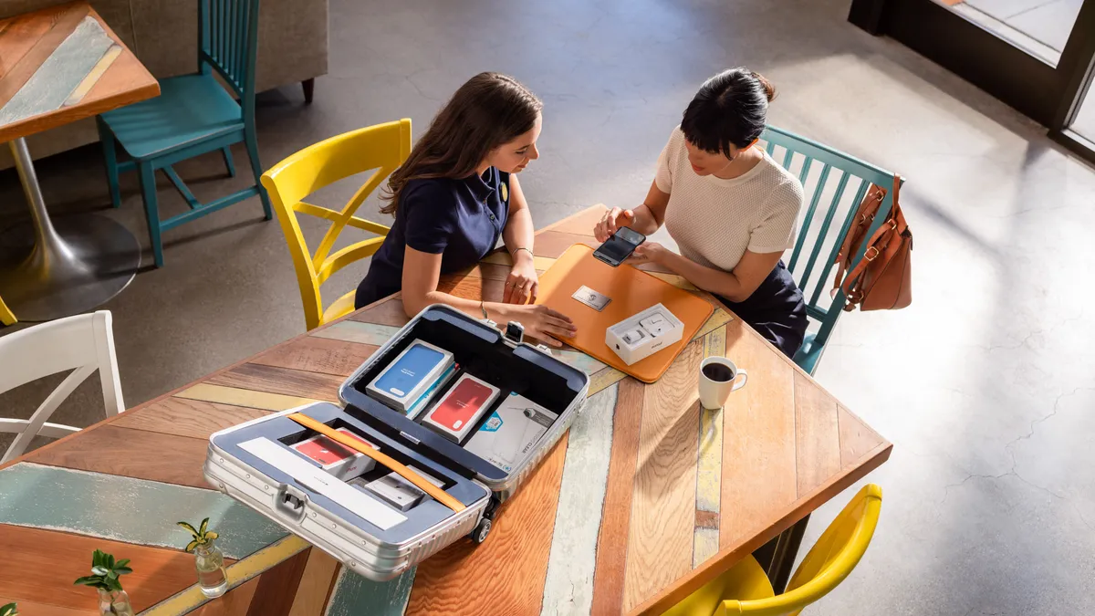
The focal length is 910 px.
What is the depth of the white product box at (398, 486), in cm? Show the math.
Edge pixels: (362, 486), (443, 482)
Physical size ≈ 13.2 cm
Apparent size = sqrt((443 - 362)^2 + (486 - 482)^2) = 81 px
Depth = focal length * physical size / apparent size = 910 * 13.2 / 81 = 148.3 cm
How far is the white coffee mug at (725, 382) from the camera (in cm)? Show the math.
Edge pixels: (716, 356), (716, 410)
Physical size ≈ 10.8 cm
Apparent size = 410 - 356 = 54 px
Depth = focal length * physical size / apparent size = 910 * 10.8 / 54 = 182.0 cm
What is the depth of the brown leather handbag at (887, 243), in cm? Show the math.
Edge pixels: (873, 184), (871, 311)
Physical size ≈ 31.5 cm
Apparent size = sqrt((873 - 871)^2 + (311 - 184)^2) = 127 px
Depth = focal length * physical size / apparent size = 910 * 31.5 / 127 = 225.7 cm
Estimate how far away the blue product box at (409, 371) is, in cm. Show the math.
Edge pixels: (383, 403), (439, 347)
Physical size ≈ 15.2 cm
Apparent size = sqrt((439 - 383)^2 + (403 - 347)^2) = 79 px
Depth = focal length * physical size / apparent size = 910 * 15.2 / 79 = 175.1 cm
